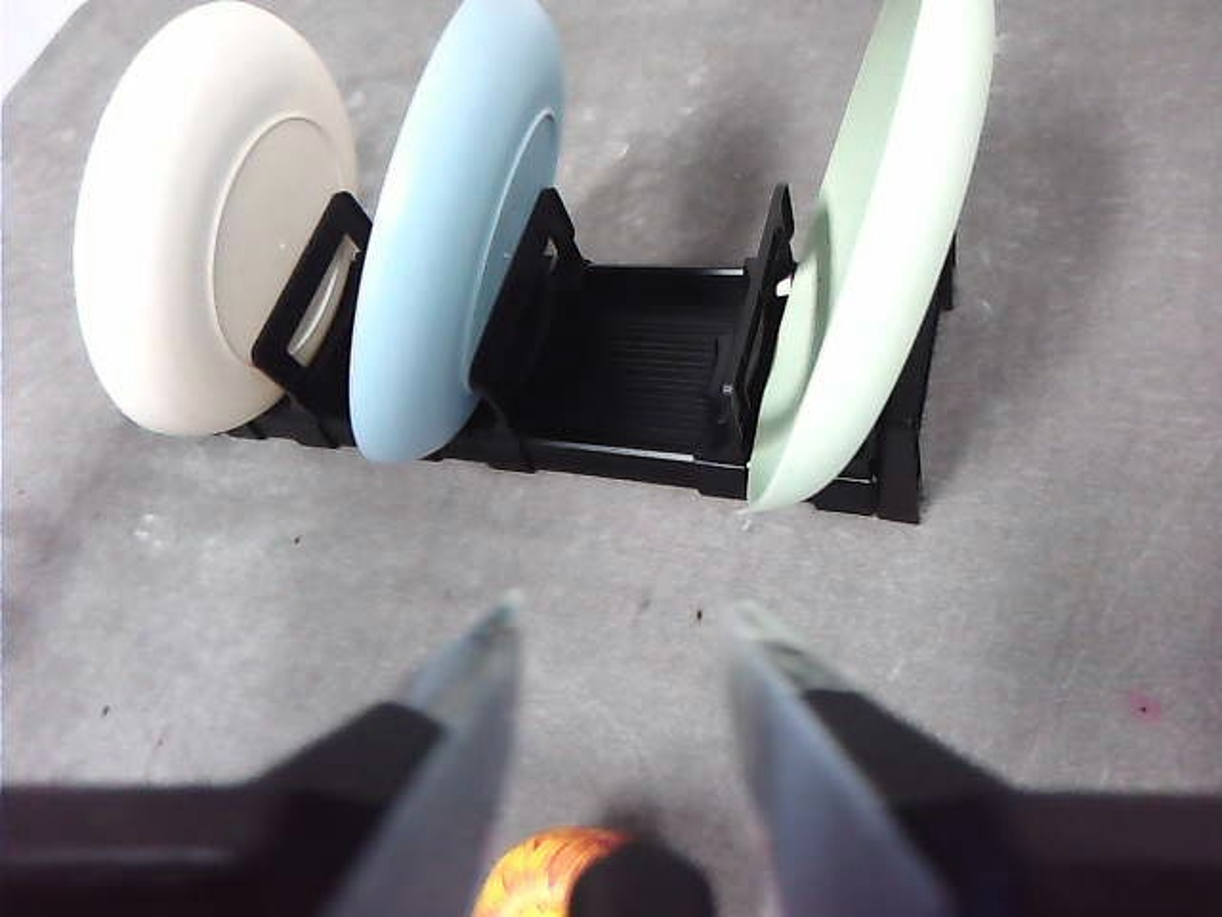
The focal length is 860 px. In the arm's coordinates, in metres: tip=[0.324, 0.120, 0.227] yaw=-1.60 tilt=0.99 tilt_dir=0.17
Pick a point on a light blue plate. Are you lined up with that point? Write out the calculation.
Light blue plate: at (478, 151)
Where the gripper would land if lowered vertically: (786, 858)
Gap right in the image: about -0.062 m
Gap up in the image: about 0.184 m
Image right, in the arm's axes = (cos(yaw), sin(yaw)) = (cos(-1.60), sin(-1.60)) = (-0.029, -1.000)
Image up, in the arm's axes = (-sin(yaw), cos(yaw)) = (1.000, -0.029)
Move = gap right * image right + gap up * image up = -0.062 * (-0.029, -1.000) + 0.184 * (1.000, -0.029) = (0.186, 0.057) m
Target = tip + move = (0.324, 0.120) + (0.186, 0.057) = (0.510, 0.177) m
Length of the move = sqrt(0.186^2 + 0.057^2) = 0.195 m
Lined up (within 0.02 m)? 0.195 >= 0.02, so no
